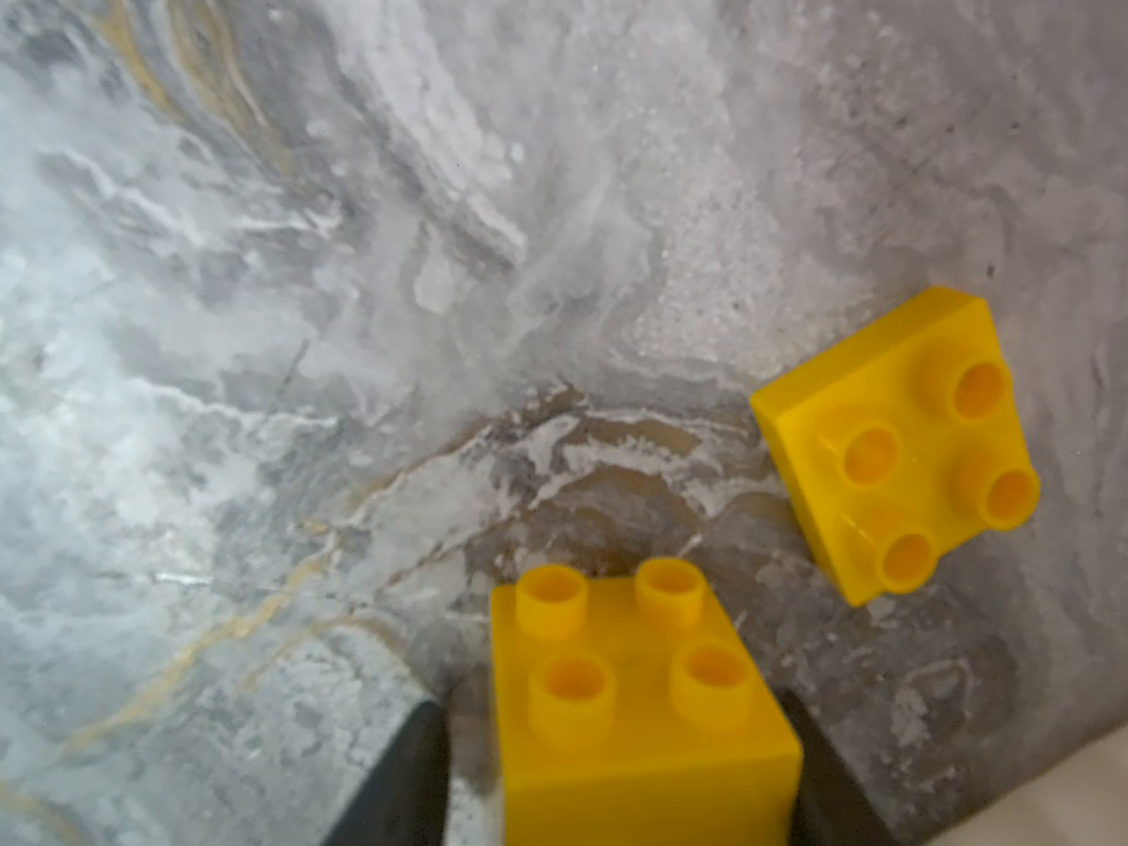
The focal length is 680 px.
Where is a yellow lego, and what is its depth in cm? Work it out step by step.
Pixel: (650, 750)
Endpoints: (500, 769), (800, 759)
Size in pixels = √((800 − 500)² + (769 − 759)²) = 300 px
True size ≈ 3.1 cm
Depth = focal length × true size ÷ size in pixels = 680 × 3.1 ÷ 300 = 7.0 cm
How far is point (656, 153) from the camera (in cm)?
8.5
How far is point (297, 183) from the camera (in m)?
0.08
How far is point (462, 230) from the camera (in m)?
0.08
